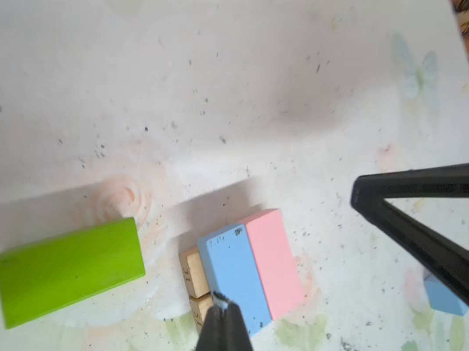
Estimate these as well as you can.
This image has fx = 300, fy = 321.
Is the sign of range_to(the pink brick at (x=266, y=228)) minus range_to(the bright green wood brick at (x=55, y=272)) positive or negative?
positive

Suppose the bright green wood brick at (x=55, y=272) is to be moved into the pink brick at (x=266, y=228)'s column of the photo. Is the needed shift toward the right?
yes

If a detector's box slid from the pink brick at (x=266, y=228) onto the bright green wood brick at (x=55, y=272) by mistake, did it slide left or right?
left

